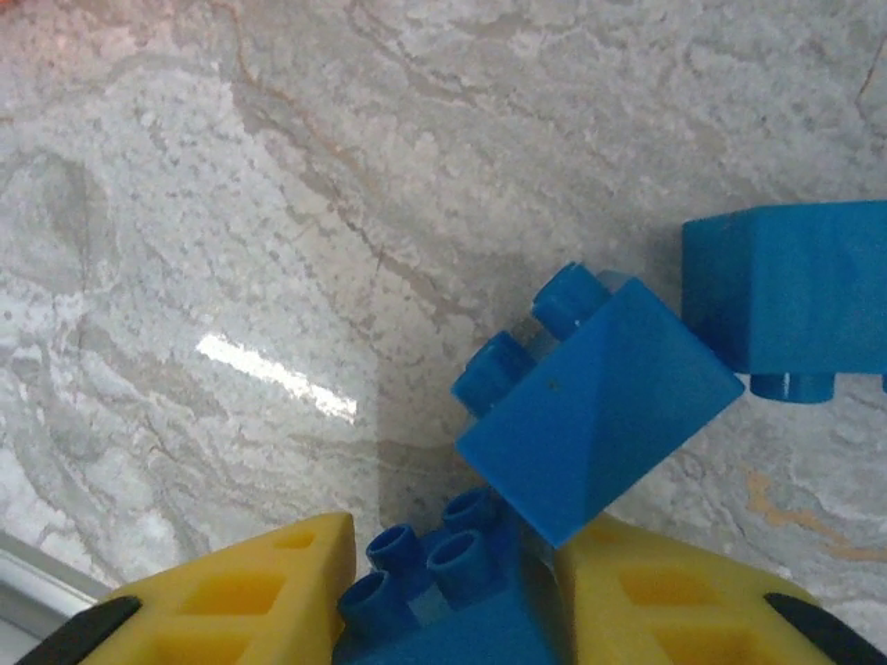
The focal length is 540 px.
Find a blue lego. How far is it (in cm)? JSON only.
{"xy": [783, 280], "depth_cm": 6.1}
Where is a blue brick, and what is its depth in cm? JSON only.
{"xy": [453, 595], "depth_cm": 7.6}
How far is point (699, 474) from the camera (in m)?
0.096
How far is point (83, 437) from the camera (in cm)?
11.7
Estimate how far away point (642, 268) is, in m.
0.093
